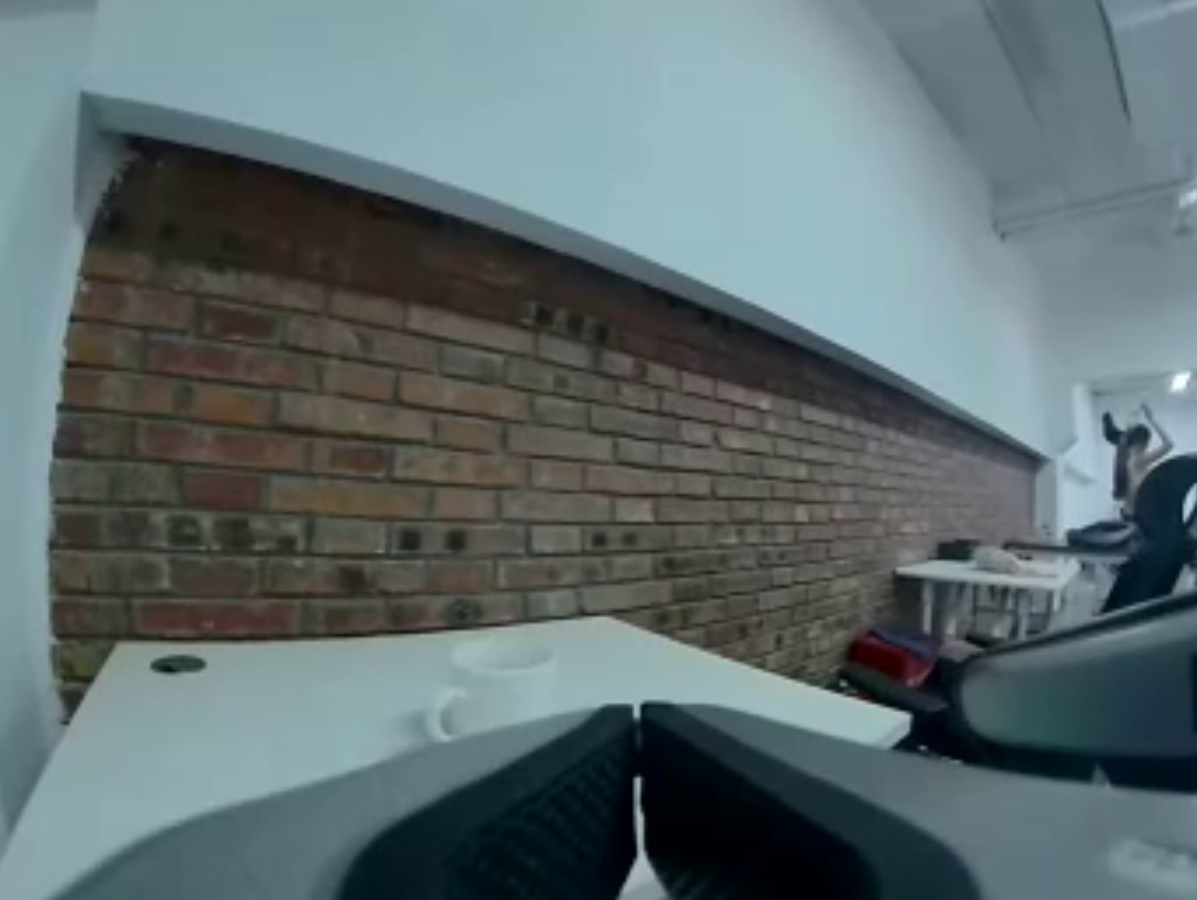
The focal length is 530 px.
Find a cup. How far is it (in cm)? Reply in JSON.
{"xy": [502, 677], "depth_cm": 43.2}
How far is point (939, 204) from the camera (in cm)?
196.9
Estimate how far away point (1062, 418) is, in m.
3.67
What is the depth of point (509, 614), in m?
0.89
